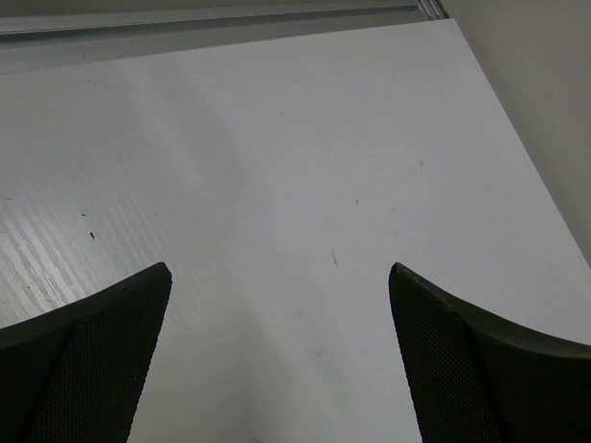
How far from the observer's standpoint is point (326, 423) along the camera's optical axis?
22.4 centimetres

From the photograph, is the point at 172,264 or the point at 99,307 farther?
the point at 172,264

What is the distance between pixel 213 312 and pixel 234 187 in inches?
3.16

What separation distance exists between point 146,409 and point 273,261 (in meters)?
0.108

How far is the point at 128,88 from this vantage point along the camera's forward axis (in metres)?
0.221

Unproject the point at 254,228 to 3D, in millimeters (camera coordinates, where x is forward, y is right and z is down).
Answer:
(239, -26, 4)

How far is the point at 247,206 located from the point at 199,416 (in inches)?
4.83

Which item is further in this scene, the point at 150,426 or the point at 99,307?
the point at 150,426

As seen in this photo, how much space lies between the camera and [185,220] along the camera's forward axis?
8.43 inches

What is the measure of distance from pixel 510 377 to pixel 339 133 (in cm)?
27.4

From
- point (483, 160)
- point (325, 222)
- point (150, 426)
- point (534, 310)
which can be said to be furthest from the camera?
point (483, 160)

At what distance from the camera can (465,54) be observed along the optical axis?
543mm

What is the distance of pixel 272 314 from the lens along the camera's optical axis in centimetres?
22.7

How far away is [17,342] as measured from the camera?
72mm

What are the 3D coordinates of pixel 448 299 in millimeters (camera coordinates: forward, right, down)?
(104, 43, 22)

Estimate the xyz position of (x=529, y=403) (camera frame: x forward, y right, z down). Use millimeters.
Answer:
(60, 38, 29)

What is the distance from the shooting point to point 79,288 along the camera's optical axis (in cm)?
17.3

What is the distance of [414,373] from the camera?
0.116 metres

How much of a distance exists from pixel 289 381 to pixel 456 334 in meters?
0.154

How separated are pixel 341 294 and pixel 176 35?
21.8 cm

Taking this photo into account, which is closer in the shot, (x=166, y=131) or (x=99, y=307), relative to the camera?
(x=99, y=307)

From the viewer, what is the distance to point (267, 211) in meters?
0.249

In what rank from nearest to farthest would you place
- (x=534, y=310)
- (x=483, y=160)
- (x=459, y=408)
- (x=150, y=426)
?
1. (x=459, y=408)
2. (x=150, y=426)
3. (x=534, y=310)
4. (x=483, y=160)
